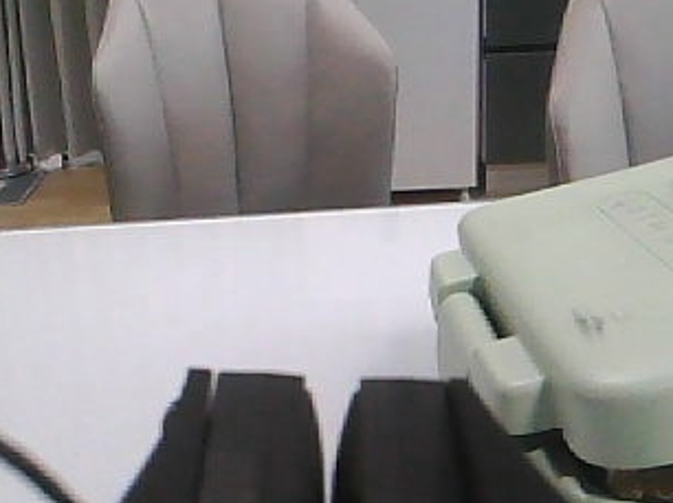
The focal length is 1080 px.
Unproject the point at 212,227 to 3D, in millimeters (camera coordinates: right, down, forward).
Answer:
(-104, -20, 900)

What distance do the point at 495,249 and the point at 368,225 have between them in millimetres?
358

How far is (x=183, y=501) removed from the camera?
0.299 ft

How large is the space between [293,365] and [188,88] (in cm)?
116.0

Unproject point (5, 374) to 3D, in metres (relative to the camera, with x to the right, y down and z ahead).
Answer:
(-0.196, 0.072, 0.646)

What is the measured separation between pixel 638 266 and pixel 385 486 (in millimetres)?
387

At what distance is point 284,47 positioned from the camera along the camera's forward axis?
1.764m

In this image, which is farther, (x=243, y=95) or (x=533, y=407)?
(x=243, y=95)

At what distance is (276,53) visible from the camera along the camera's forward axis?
1.765m

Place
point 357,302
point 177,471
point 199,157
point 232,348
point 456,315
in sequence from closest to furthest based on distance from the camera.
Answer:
point 177,471
point 456,315
point 232,348
point 357,302
point 199,157

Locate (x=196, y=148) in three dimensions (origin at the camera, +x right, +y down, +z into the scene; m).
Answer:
(-0.227, -0.168, 1.750)

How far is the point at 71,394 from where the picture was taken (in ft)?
2.027

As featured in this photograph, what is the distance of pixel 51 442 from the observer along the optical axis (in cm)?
56.7

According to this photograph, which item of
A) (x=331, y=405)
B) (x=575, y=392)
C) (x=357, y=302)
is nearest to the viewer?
(x=575, y=392)

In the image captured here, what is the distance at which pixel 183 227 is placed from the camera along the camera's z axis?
2.958 feet

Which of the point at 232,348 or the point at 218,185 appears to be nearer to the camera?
the point at 232,348

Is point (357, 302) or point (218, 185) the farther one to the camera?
point (218, 185)

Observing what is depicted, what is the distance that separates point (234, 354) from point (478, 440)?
0.566 m

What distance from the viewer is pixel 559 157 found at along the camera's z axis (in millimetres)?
1322

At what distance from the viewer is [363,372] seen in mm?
628

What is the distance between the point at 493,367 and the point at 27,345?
1.177ft

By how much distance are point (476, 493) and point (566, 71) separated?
130.9cm

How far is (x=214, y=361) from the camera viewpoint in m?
0.653
